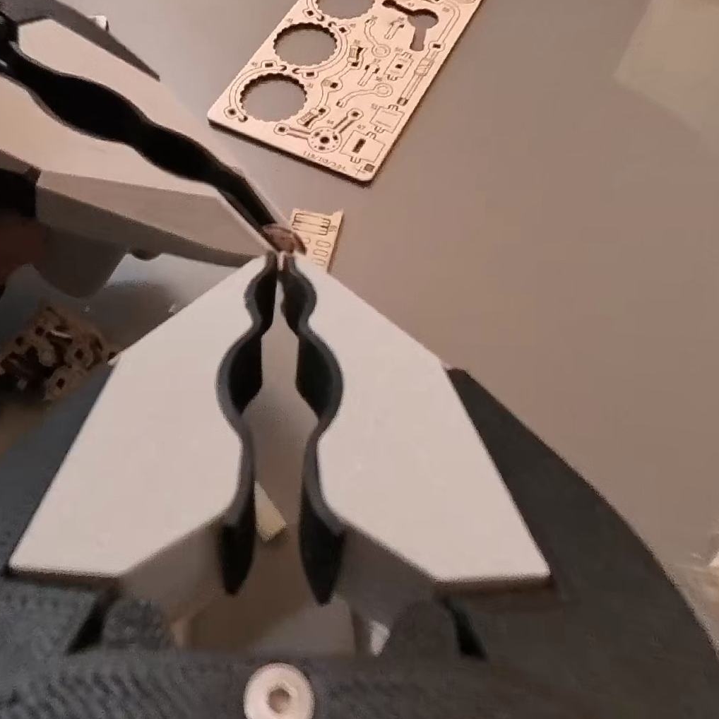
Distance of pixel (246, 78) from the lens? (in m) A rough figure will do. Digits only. 0.28
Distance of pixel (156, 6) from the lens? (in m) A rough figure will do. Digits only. 0.30
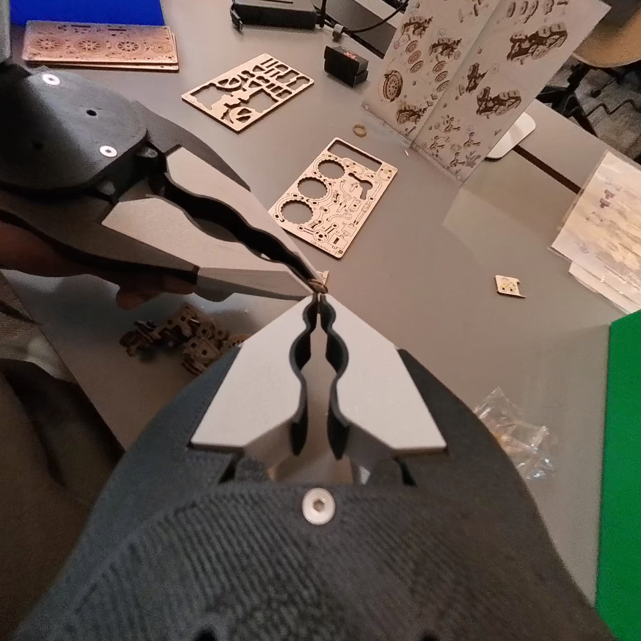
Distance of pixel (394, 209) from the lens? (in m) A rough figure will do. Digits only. 0.31
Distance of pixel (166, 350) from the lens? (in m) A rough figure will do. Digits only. 0.21
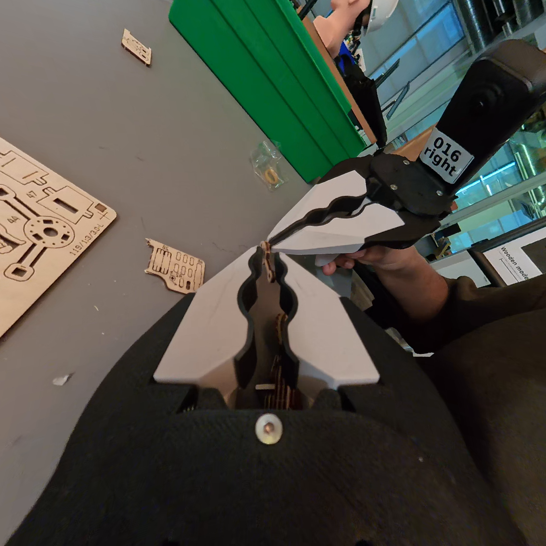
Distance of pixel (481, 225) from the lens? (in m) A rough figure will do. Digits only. 3.77
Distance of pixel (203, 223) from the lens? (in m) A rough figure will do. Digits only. 0.18
